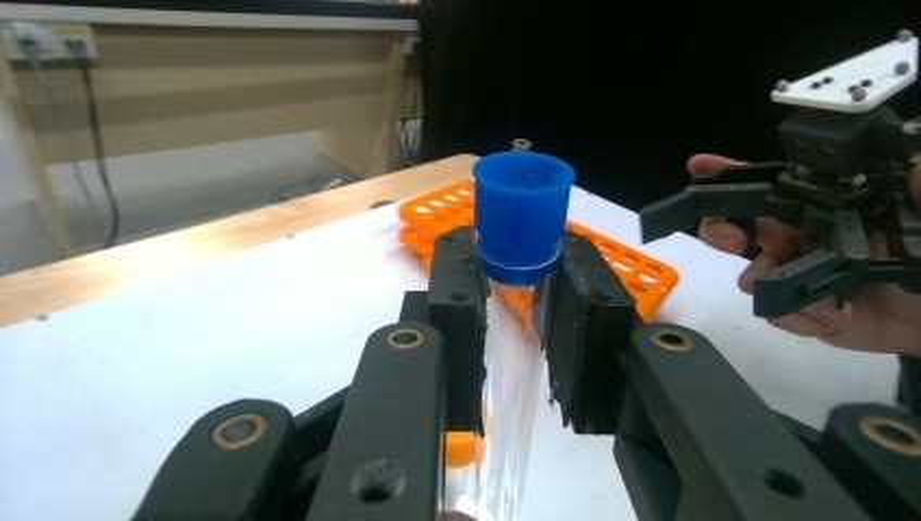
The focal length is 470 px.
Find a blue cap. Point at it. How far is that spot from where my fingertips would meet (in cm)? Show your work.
Where the fingertips would meet: at (502, 268), depth: about 11.2 cm
Blue cap: at (528, 209), depth: about 8.4 cm
Forward = object depth - fingertip depth = 8.4 - 11.2 = -2.8 cm
Right of the fingertips: about 0.2 cm
Down from the fingertips: about -1.1 cm
Total distance = sqrt(forward^2 + right^2 + down^2) = sqrt((-2.8)^2 + 0.2^2 + (-1.1)^2) = 3.0 cm
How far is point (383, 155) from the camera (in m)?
2.033
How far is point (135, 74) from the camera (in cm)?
128.4
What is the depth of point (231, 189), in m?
1.926
